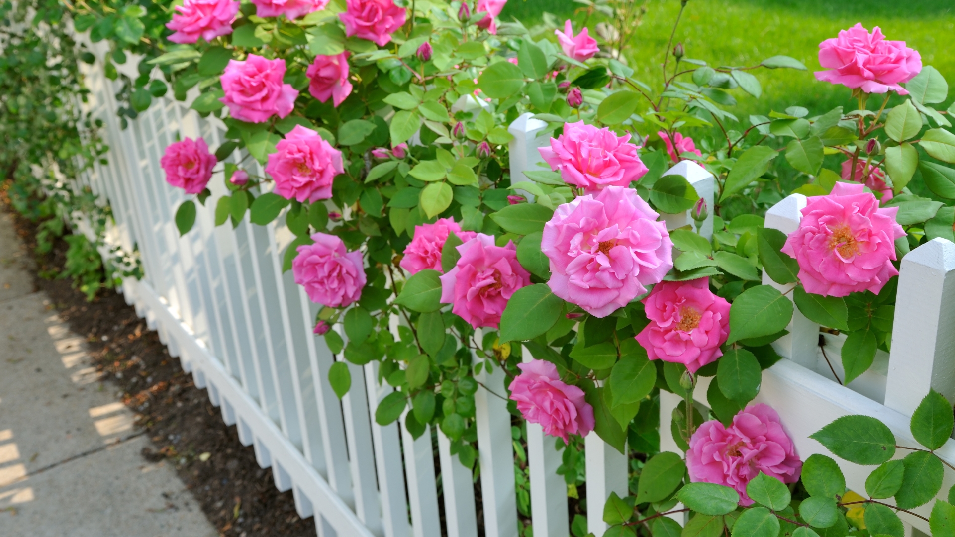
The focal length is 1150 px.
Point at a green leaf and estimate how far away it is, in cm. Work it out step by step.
Position in the image: (858, 439)
Endpoints: (810, 435), (894, 446)
Size in the image = sqrt((894 - 810)^2 + (446 - 435)^2) = 85 px
Physical size: about 5.5 cm
Depth = focal length * physical size / size in the image = 1150 * 5.5 / 85 = 74.4 cm
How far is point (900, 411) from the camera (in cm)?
76.2
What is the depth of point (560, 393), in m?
0.940
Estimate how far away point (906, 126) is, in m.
0.858
